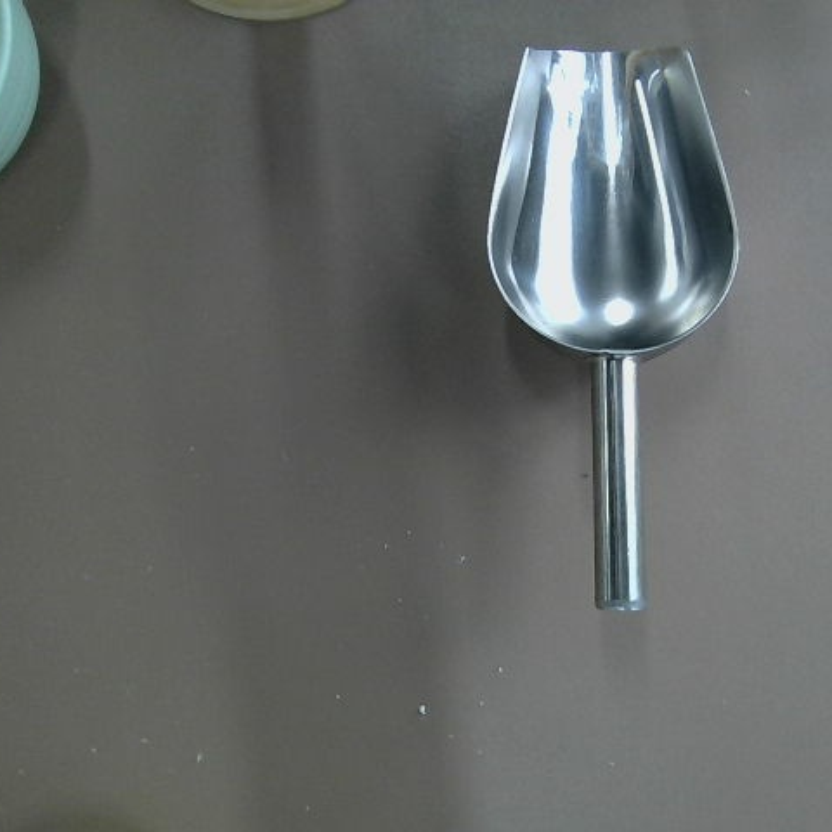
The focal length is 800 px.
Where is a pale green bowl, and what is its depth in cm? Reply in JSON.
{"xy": [6, 59], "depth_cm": 30.1}
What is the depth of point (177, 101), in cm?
35.8
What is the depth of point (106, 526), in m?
0.348
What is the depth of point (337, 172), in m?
0.356
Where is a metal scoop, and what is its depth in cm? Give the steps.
Location: (611, 208)
Edges: (613, 52), (613, 607)
Size in the image = 607 - 52 = 555 px
Real size ≈ 23.4 cm
Depth = focal length · real size / size in the image = 800 · 23.4 / 555 = 33.7 cm
